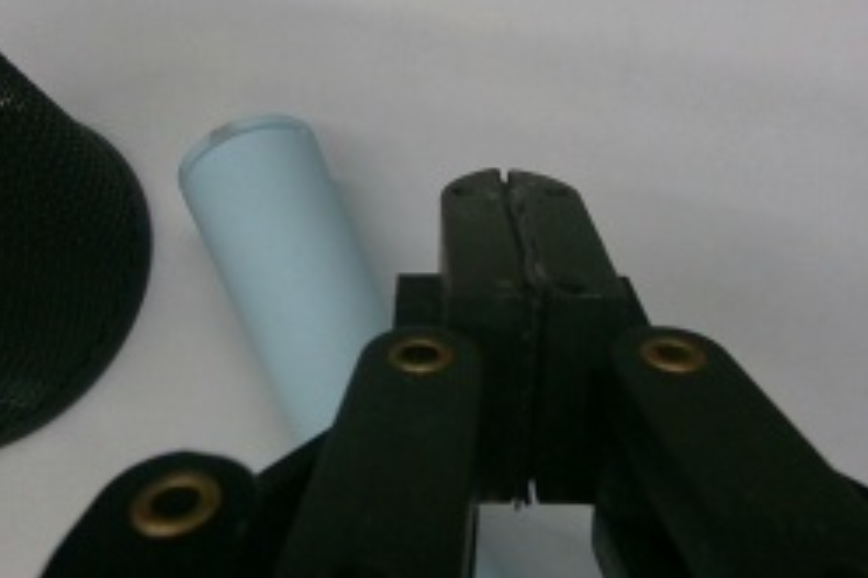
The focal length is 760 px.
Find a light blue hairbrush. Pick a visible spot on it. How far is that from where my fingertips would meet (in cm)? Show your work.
Where the fingertips would meet: at (499, 233), depth ≈ 11.2 cm
Light blue hairbrush: at (285, 271), depth ≈ 14.0 cm
Ahead = object depth − fingertip depth = 14.0 − 11.2 = 2.8 cm
Right of the fingertips ≈ -3.7 cm
Down from the fingertips ≈ 0.9 cm
Straight-line distance = √(ahead² + right² + down²) = √(2.8² + (-3.7)² + 0.9²) = 4.7 cm
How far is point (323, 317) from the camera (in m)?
0.14
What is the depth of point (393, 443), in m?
0.06
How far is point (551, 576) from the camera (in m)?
0.14
